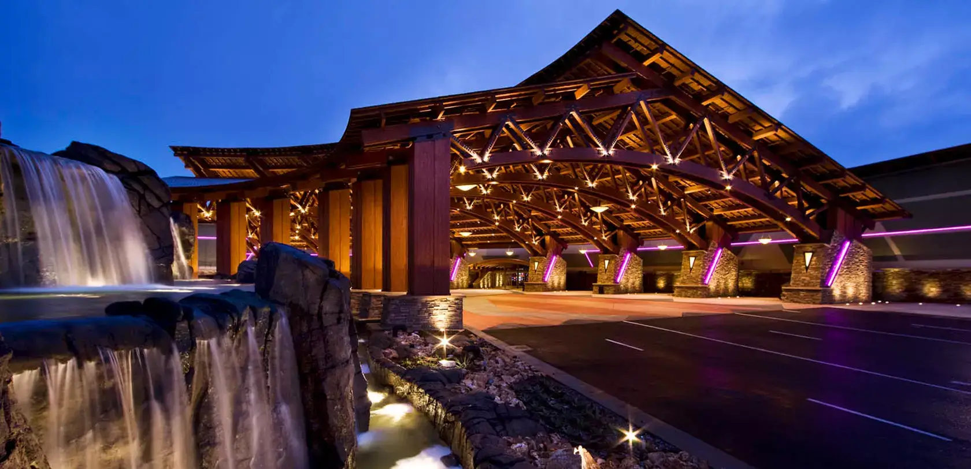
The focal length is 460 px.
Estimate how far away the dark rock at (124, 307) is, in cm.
368.0
